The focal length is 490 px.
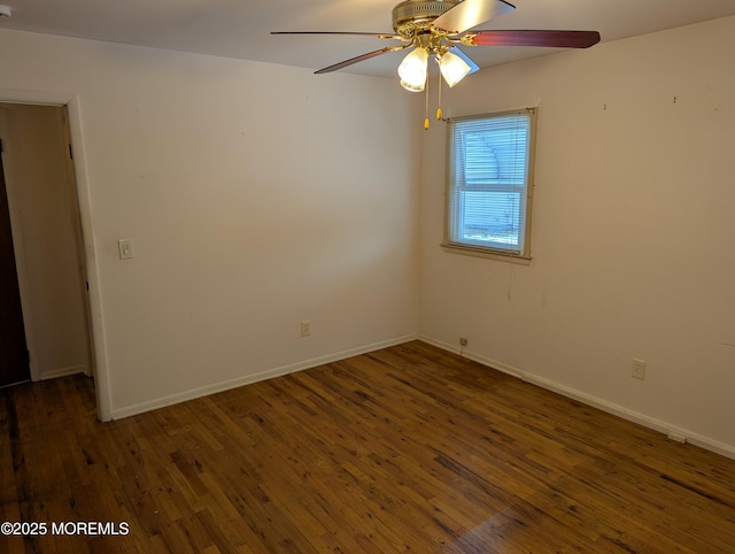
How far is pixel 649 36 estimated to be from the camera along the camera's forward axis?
9.08 feet

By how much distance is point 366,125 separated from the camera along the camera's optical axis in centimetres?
404

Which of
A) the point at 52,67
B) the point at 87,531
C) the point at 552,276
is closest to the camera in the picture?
the point at 87,531

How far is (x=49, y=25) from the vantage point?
256 centimetres

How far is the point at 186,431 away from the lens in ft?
9.93

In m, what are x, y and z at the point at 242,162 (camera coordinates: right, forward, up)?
(-0.88, 3.45, 0.81)

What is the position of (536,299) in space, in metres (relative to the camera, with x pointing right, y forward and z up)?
(1.25, 3.60, -0.17)

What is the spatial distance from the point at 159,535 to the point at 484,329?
2768 millimetres

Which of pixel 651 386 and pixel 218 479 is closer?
pixel 218 479

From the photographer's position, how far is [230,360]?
3.63 m

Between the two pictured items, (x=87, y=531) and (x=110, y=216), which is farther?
(x=110, y=216)

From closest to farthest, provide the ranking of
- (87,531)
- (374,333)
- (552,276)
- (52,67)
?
(87,531) → (52,67) → (552,276) → (374,333)

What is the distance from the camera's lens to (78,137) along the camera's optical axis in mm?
2852

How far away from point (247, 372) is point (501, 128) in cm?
267

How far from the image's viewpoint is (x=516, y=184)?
3600mm

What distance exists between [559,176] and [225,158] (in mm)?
2305

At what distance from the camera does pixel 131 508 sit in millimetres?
2314

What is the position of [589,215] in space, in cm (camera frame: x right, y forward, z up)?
(146, 320, 40)

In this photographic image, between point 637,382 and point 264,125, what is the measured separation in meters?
3.05

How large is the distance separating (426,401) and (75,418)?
7.66 ft

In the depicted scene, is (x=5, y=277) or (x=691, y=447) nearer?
(x=691, y=447)

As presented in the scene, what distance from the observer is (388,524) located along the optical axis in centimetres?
220

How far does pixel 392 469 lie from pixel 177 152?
2.38 metres
